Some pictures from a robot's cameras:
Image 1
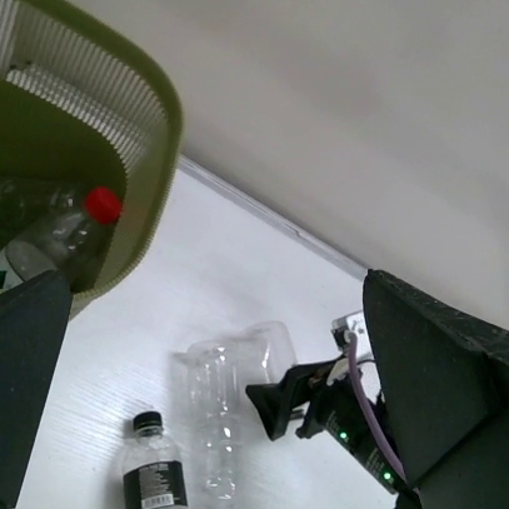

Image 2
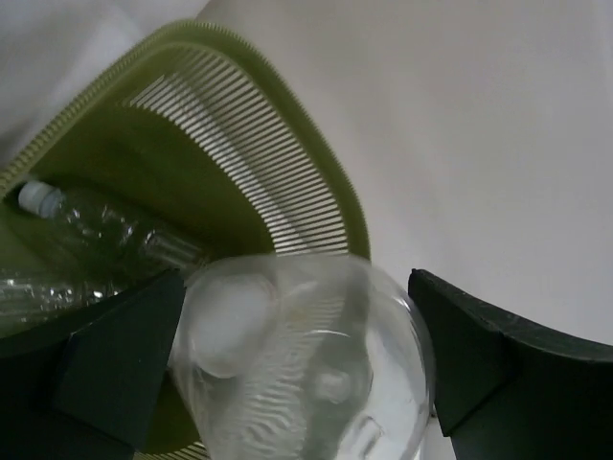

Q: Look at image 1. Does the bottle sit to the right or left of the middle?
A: left
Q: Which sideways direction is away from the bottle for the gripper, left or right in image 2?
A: right
